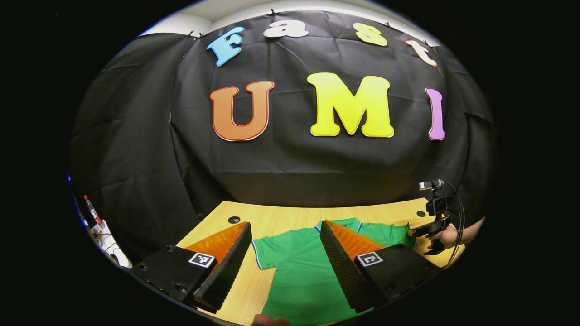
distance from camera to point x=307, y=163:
58 centimeters
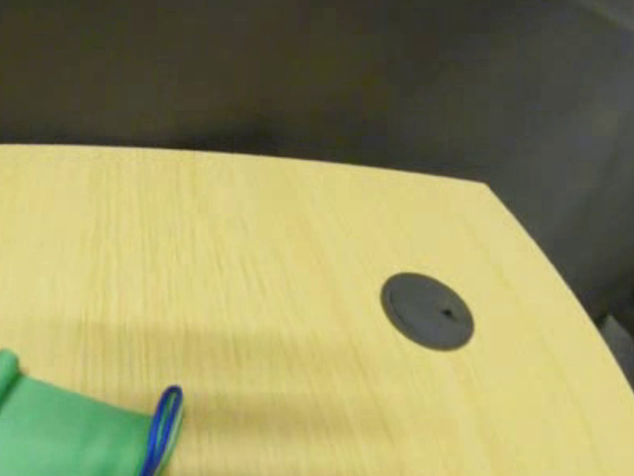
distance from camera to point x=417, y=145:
40 centimeters
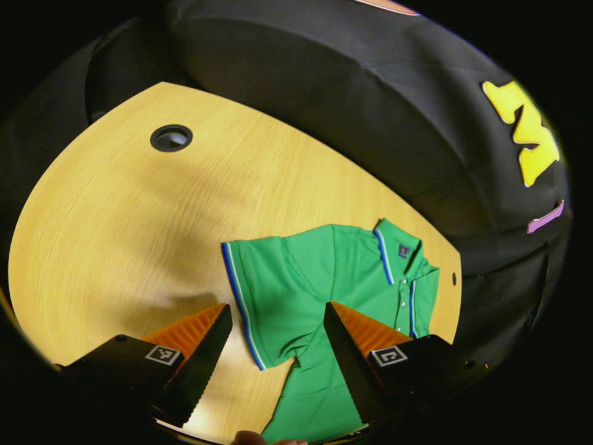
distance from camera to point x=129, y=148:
15 centimeters
